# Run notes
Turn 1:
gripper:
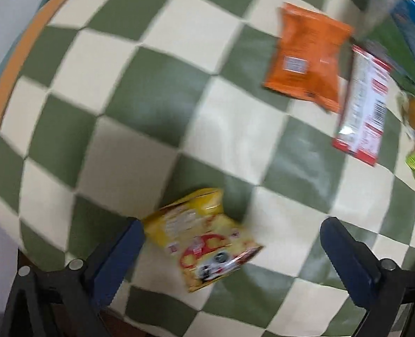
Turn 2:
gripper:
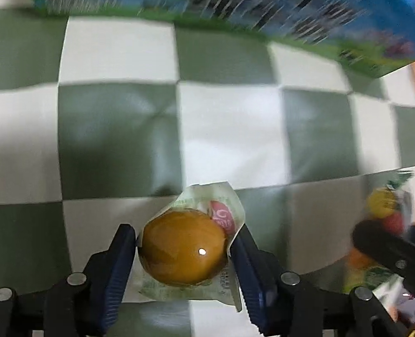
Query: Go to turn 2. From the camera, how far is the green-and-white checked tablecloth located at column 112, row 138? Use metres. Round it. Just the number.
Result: 0.15
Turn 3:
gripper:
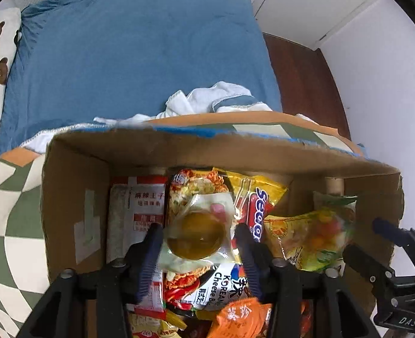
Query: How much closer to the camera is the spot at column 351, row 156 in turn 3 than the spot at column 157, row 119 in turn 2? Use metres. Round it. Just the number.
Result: 0.06
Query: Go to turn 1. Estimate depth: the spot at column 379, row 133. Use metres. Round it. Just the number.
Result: 0.17
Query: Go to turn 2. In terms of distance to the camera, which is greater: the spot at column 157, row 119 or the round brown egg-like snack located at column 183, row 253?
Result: spot at column 157, row 119
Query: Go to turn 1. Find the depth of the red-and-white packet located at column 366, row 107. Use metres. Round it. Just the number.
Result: 0.17
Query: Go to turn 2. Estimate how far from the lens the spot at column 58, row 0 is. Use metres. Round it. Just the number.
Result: 0.11
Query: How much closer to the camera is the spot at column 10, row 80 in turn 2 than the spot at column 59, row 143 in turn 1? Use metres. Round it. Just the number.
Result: 0.03
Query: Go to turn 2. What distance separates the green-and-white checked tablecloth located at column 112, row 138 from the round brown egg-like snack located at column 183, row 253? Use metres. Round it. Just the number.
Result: 0.09
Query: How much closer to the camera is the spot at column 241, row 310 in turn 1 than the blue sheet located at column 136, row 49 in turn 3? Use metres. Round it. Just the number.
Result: 0.38
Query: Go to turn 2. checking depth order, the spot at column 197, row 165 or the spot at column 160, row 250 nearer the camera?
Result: spot at column 160, row 250
